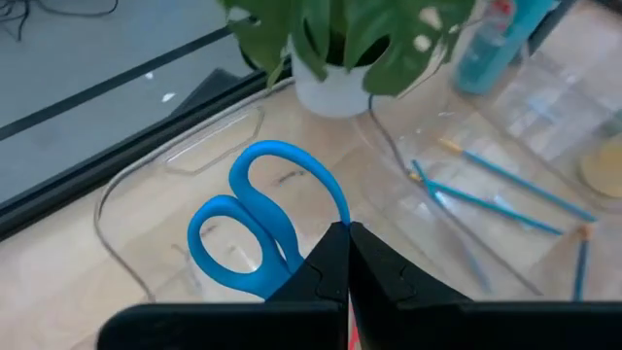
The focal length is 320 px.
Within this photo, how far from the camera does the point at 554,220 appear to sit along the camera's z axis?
0.292m

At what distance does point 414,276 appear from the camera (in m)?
0.067

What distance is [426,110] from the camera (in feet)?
1.145

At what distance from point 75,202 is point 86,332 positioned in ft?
0.374

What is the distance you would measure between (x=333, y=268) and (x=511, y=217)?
0.285 m

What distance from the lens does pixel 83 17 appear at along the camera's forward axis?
157.8cm

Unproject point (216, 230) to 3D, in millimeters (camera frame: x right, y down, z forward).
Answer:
(-85, 46, 276)

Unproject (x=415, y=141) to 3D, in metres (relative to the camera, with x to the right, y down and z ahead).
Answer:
(0.107, -0.038, 0.329)

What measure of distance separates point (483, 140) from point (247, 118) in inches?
9.93

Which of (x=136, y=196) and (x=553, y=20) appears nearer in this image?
(x=136, y=196)

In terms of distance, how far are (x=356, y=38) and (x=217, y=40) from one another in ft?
5.138

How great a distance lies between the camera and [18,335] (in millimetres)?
231

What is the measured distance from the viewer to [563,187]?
30.9cm

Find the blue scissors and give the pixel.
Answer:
(255, 223)

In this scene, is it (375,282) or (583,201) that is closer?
(375,282)

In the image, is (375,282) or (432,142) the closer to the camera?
(375,282)

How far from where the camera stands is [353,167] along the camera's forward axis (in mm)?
311

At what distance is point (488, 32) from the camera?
11.68 inches
